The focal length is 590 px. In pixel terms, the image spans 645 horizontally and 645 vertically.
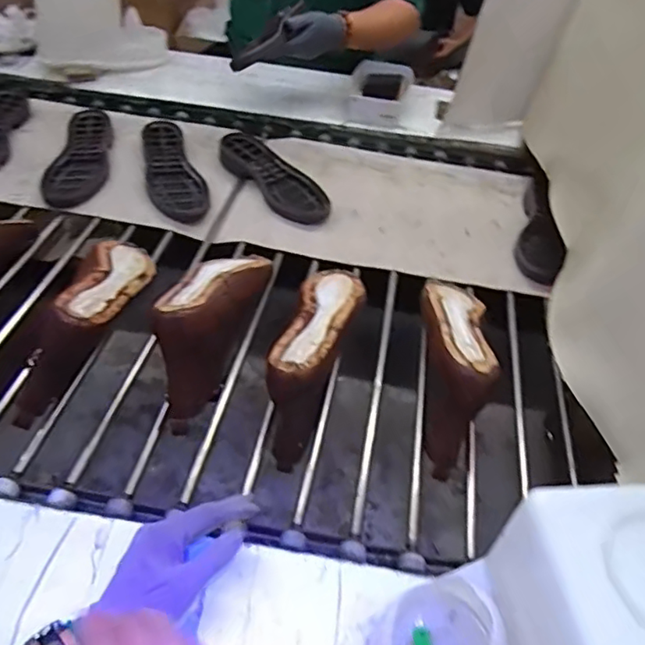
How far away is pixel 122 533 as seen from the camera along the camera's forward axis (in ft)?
1.818

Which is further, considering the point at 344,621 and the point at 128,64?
the point at 128,64

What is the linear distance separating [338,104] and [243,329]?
641 millimetres

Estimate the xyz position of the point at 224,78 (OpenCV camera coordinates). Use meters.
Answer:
(-0.205, -0.511, 1.206)

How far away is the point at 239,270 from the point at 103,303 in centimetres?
16.9

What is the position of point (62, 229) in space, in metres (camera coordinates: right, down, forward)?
(-0.391, -0.141, 0.892)

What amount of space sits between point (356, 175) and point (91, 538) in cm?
73.1

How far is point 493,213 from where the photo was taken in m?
1.008

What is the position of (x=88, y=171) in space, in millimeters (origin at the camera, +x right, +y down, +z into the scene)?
(-387, -251, 974)

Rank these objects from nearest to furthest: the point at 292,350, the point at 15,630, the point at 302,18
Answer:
the point at 15,630 → the point at 292,350 → the point at 302,18

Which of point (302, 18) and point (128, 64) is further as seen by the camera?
point (128, 64)

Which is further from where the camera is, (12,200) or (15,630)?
(12,200)

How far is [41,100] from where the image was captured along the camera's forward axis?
45.09 inches

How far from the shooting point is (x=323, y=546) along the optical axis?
0.596 meters

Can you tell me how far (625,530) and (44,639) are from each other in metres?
0.414

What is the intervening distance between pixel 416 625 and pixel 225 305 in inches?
15.35

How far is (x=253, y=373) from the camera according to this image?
0.938m

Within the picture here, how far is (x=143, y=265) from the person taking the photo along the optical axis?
2.544ft

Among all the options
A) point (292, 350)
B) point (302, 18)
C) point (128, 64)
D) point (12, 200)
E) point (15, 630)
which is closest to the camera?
point (15, 630)

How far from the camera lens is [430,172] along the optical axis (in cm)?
109.5

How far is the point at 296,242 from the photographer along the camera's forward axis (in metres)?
0.908

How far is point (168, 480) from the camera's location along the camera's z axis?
2.749 feet

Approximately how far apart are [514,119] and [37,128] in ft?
3.103
